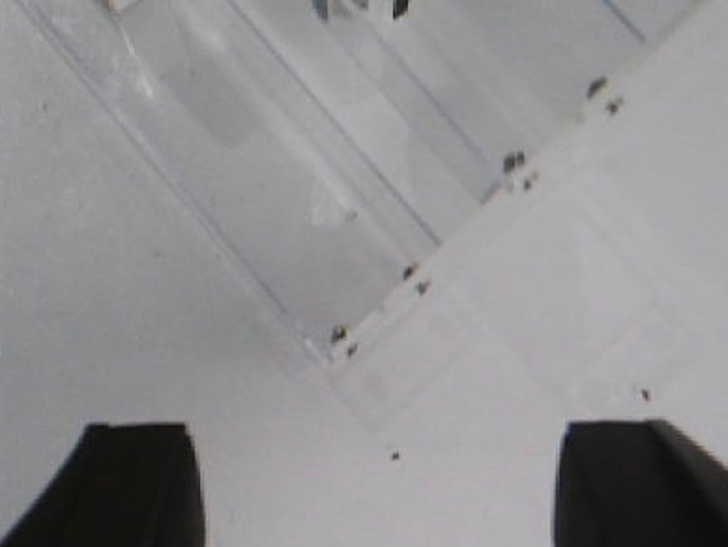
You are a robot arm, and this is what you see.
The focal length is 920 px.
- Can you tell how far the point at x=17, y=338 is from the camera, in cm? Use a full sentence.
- The point at x=17, y=338 has a depth from the camera of 30.4 centimetres.
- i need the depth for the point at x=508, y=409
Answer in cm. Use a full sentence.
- The distance from the camera to the point at x=508, y=409 is 31.3 centimetres.
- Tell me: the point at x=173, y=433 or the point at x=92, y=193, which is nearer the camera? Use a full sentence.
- Of the point at x=173, y=433 and the point at x=92, y=193, nearest the camera position is the point at x=173, y=433.
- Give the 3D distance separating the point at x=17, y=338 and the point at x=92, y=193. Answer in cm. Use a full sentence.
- Taking depth into account, the point at x=17, y=338 and the point at x=92, y=193 are 5.4 centimetres apart.
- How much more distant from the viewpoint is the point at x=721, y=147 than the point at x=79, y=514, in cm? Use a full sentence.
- Taking the point at x=79, y=514 as the reference, the point at x=721, y=147 is farther away by 24.4 centimetres.
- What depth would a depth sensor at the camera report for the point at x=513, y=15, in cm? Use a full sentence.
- Looking through the camera, the point at x=513, y=15 is about 34.3 centimetres away.
